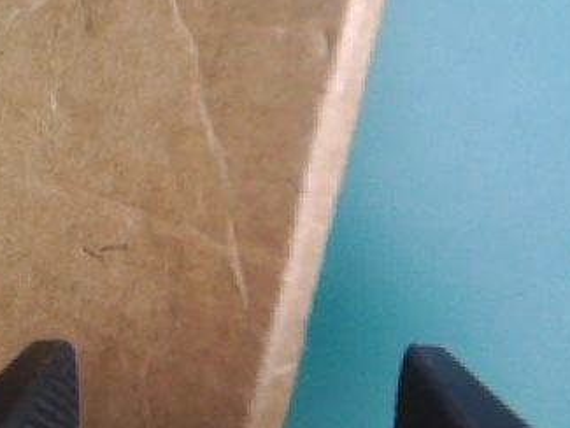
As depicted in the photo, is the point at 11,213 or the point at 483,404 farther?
the point at 11,213

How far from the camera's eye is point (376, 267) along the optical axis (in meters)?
0.210

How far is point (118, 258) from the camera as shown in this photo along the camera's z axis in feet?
0.406

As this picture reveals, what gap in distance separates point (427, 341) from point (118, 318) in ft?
0.353

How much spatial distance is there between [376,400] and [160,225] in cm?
11.1

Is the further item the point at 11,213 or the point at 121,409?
the point at 11,213

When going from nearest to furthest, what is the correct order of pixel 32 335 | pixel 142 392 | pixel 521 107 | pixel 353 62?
pixel 353 62, pixel 142 392, pixel 32 335, pixel 521 107

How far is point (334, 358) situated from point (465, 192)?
51 mm

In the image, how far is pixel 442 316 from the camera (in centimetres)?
21.1

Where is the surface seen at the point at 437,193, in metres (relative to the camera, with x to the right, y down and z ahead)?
(0.036, -0.005, 0.209)

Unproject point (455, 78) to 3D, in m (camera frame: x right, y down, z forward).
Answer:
(0.040, -0.032, 0.208)

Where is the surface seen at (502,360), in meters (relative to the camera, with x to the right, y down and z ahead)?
(0.051, 0.034, 0.211)

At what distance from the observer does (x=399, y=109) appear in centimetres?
20.8

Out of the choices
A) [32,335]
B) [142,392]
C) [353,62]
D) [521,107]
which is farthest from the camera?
[521,107]

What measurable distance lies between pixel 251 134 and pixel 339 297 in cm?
11.3

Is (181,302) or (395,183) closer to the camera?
(181,302)

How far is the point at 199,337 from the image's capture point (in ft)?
0.349

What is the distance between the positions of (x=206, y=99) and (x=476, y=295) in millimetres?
118

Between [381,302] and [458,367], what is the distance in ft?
0.318

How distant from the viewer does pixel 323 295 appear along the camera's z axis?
0.211m

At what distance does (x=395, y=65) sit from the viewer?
208mm

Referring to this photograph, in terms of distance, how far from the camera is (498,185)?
209 millimetres

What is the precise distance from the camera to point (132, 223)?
122 mm
